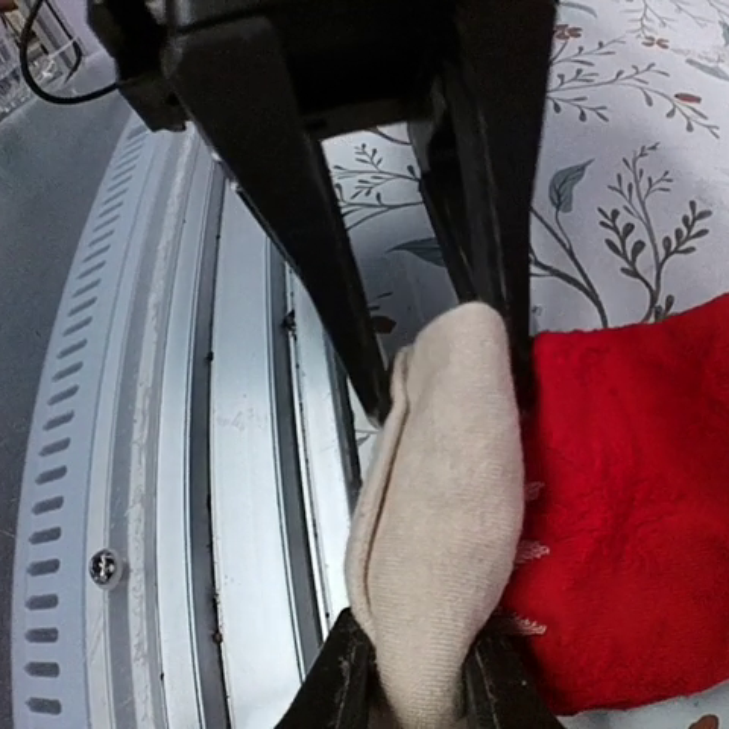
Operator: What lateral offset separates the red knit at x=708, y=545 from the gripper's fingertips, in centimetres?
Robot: right 5.4
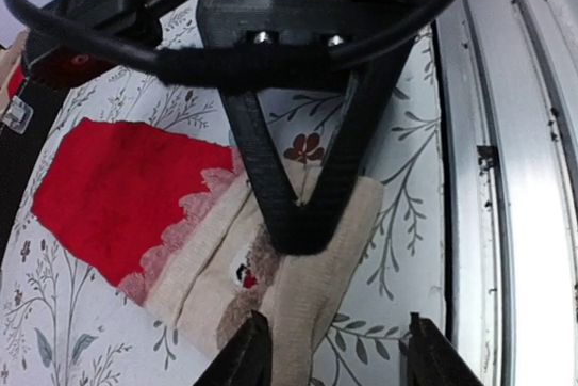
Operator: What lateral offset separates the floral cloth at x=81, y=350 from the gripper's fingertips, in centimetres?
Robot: left 13.1
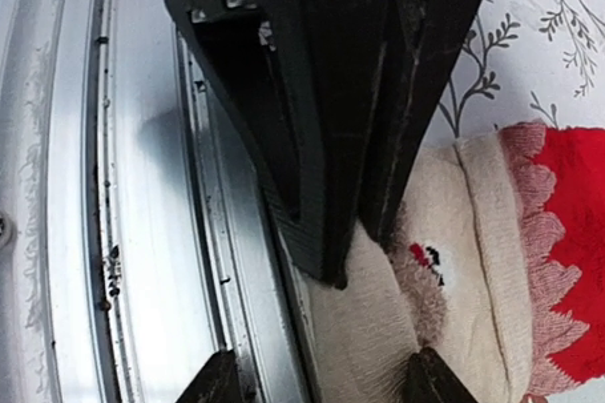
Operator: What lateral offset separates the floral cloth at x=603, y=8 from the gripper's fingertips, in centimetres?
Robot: right 15.7
